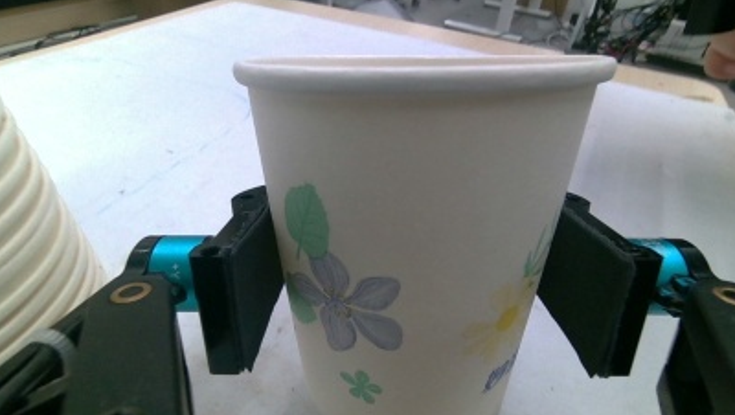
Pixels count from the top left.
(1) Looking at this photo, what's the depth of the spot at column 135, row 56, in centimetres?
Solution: 32.5
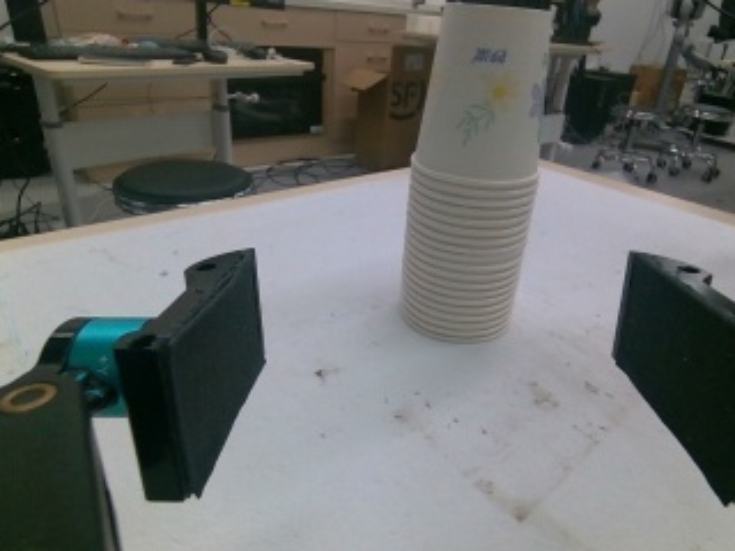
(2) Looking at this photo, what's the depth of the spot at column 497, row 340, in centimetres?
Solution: 30.0
